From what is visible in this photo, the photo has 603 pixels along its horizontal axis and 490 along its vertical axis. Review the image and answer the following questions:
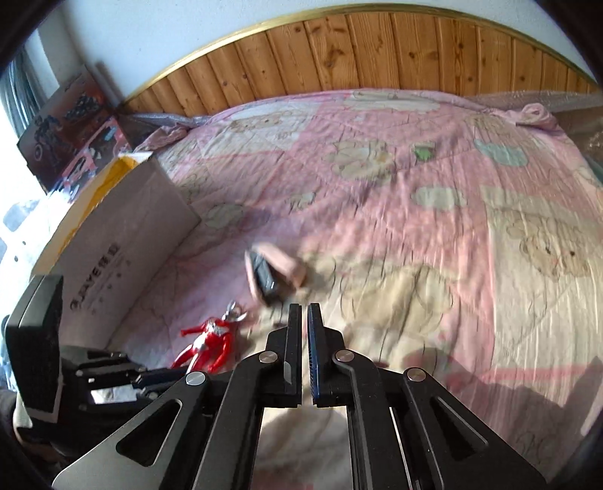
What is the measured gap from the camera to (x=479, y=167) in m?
0.231

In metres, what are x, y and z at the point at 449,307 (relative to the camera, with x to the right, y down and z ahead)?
(0.122, 0.047, 0.155)

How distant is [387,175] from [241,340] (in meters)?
0.243

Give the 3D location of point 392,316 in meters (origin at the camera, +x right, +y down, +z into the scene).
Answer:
(0.073, 0.052, 0.166)

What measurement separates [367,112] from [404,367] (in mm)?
430

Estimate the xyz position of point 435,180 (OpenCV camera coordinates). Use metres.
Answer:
(0.165, -0.083, 0.236)

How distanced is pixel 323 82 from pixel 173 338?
0.567 meters

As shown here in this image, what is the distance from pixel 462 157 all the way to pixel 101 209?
1.489 ft

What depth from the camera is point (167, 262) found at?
27.2cm

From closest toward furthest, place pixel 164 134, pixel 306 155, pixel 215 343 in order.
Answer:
1. pixel 215 343
2. pixel 306 155
3. pixel 164 134

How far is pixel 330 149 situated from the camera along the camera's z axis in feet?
1.056

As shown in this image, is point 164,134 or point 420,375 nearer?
point 420,375

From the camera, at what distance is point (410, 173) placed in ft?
0.828

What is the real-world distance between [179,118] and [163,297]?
0.653 meters

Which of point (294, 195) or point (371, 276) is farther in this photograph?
point (294, 195)

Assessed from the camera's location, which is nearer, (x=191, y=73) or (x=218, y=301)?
(x=218, y=301)

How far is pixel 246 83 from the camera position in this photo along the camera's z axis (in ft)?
1.584

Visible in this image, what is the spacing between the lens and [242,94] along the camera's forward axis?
51.3 cm

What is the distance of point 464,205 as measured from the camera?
0.205 meters

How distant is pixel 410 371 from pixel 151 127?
0.944 m

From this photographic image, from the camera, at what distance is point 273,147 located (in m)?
0.368

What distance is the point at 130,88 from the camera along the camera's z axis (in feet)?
1.733

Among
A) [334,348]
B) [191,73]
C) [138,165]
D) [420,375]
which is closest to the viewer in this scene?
[420,375]
